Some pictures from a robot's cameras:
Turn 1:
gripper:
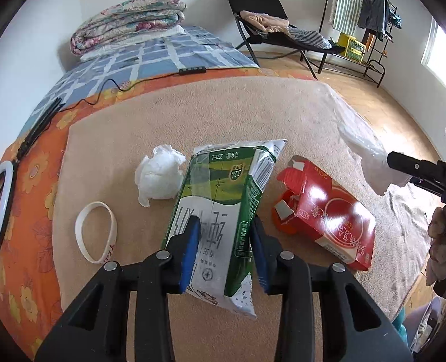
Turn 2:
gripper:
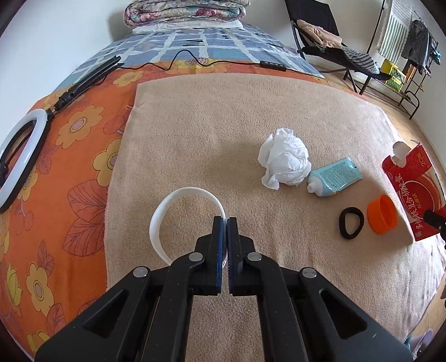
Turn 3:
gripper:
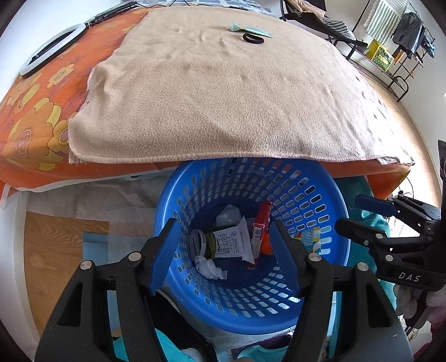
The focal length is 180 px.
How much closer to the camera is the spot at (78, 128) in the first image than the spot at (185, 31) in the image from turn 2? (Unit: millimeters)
434 millimeters
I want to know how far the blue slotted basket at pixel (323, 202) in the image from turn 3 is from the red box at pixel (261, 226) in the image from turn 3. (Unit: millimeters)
Roughly 111 millimeters
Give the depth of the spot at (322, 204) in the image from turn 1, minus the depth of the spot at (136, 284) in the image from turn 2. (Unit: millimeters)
88 millimeters
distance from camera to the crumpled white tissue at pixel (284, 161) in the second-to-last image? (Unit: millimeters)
Roughly 146 millimeters
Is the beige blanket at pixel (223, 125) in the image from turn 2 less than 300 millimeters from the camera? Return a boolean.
True
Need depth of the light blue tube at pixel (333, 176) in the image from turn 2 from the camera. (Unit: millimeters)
Roughly 171 millimeters
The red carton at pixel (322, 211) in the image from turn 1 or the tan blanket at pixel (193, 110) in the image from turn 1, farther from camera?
The tan blanket
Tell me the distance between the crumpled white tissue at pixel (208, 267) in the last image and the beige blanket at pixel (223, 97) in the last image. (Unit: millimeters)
Roughly 322 millimeters
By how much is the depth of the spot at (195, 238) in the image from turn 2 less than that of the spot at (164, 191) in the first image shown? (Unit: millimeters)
34 millimeters
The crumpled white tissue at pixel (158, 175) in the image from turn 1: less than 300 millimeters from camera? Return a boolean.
True
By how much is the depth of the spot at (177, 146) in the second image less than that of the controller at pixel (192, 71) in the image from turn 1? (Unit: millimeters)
182 millimeters
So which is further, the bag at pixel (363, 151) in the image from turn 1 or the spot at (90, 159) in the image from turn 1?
The spot at (90, 159) in the image from turn 1
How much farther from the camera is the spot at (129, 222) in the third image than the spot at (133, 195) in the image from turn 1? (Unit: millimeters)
203 millimeters
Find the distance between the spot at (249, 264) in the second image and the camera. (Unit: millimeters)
Roughly 73 millimeters
